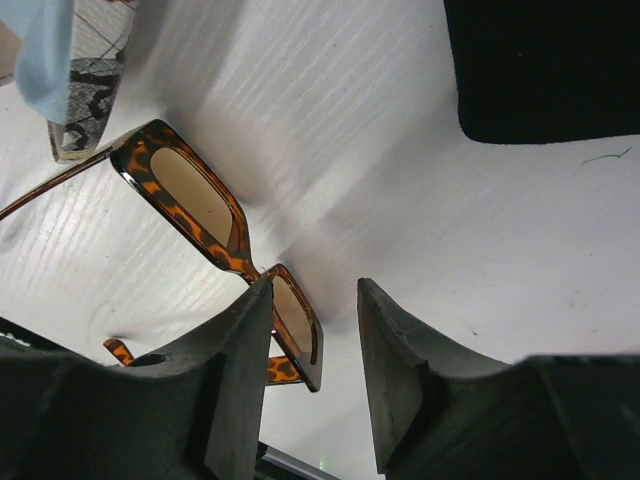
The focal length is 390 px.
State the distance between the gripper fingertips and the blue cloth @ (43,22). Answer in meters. 0.116 m
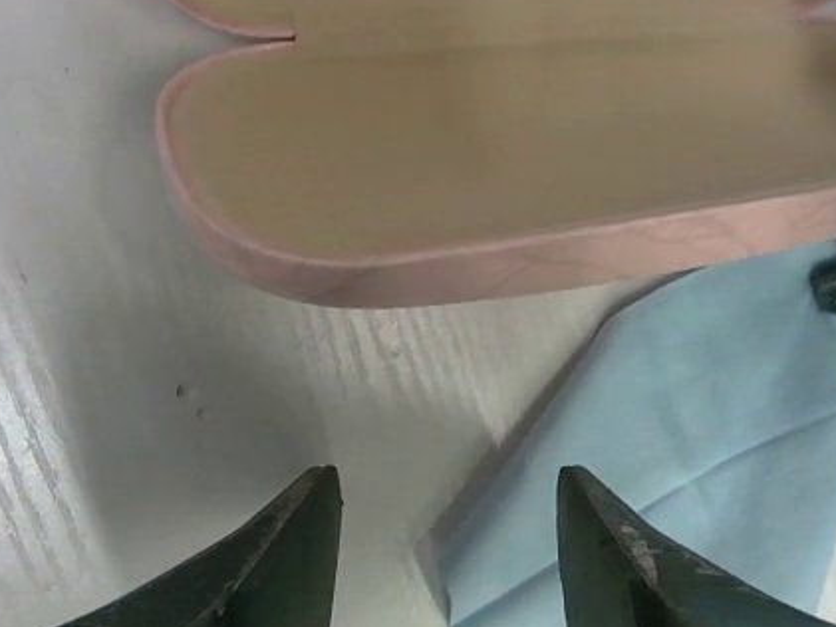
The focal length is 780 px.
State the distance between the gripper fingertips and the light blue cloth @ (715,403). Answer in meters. 0.076 m
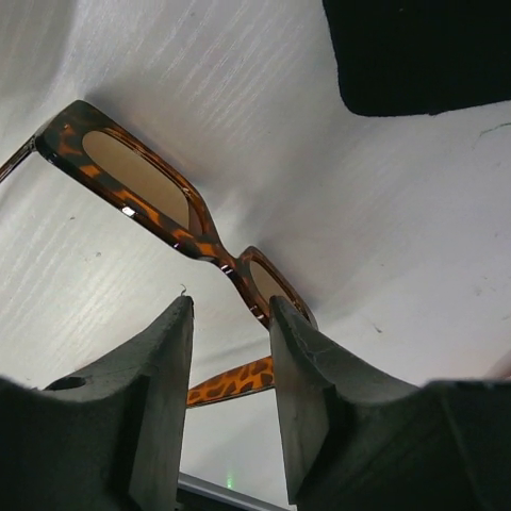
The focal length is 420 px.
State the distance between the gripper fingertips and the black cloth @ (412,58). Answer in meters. 0.095 m
